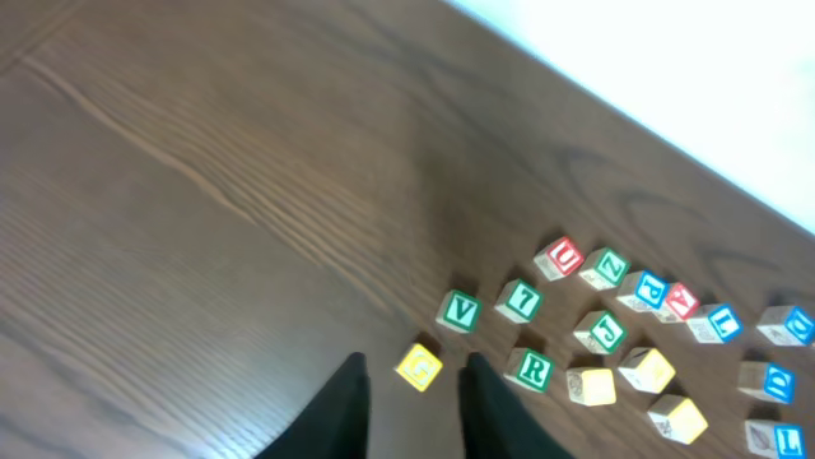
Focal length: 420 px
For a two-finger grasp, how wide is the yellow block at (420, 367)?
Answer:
1.3 inches
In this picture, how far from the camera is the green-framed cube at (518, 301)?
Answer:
15.1 inches
